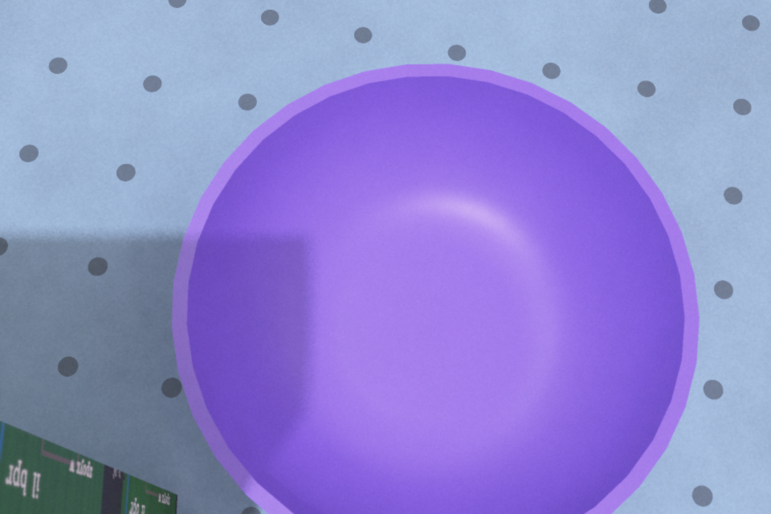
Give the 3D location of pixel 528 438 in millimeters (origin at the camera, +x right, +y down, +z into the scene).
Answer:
(31, 40, 221)

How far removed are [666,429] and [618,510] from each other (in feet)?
0.111

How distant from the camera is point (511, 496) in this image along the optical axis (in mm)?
211

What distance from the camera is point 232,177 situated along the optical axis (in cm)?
21.2

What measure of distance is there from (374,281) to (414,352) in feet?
0.062

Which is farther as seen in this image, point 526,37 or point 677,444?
point 526,37

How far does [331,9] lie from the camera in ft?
0.850

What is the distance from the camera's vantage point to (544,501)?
206mm

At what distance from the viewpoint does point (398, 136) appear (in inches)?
9.11

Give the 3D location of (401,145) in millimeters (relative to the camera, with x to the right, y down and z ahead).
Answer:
(4, -26, 233)

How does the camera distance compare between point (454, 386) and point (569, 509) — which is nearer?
point (569, 509)

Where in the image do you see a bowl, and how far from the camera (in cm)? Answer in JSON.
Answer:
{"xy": [434, 303], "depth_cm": 23.2}

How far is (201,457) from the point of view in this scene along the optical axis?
22.5 centimetres

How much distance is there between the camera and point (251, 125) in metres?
0.249

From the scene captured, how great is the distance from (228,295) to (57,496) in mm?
88

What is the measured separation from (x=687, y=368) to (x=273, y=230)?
0.093 m

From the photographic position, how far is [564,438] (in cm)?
21.7
